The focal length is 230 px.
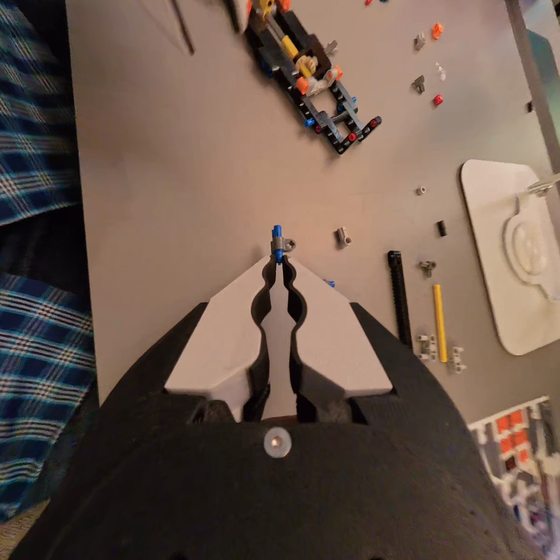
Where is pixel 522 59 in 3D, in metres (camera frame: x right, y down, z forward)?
(0.378, -0.344, 0.367)

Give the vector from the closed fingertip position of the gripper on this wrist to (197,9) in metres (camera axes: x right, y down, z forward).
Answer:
(-0.064, -0.194, 0.029)

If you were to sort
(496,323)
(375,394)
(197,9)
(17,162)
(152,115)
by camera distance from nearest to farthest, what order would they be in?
(375,394) < (17,162) < (152,115) < (197,9) < (496,323)

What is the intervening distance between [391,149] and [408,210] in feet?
0.212

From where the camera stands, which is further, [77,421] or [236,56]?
[236,56]

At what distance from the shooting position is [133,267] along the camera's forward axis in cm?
14.1

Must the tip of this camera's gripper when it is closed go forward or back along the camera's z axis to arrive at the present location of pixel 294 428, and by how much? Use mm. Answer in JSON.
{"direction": "back", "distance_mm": 101}

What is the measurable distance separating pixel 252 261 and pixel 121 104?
0.430 ft

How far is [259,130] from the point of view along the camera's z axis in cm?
18.6

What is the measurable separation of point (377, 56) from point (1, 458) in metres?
0.436

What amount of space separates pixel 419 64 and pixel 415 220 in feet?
0.644

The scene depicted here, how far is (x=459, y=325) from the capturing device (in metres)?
0.233

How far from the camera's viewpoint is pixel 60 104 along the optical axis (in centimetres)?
15.1

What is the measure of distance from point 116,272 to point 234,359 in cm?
10.9

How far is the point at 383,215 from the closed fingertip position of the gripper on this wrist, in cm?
12.5

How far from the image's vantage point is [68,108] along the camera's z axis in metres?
0.154

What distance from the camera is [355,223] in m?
0.206

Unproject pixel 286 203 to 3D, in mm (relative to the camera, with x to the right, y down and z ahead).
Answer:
(5, -60, 185)

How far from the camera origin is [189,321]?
0.085 meters

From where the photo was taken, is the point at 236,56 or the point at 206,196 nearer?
the point at 206,196

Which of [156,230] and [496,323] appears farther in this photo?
[496,323]

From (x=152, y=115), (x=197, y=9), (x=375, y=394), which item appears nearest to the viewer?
(x=375, y=394)

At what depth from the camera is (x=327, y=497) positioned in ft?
0.138

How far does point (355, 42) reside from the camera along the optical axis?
239 millimetres

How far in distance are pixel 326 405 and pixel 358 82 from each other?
0.954 ft

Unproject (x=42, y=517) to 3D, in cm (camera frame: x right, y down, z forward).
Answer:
(-4.4, 4.4, 4.3)

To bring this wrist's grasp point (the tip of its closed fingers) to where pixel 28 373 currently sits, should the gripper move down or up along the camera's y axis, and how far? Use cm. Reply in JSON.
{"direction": "down", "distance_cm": 6.6}
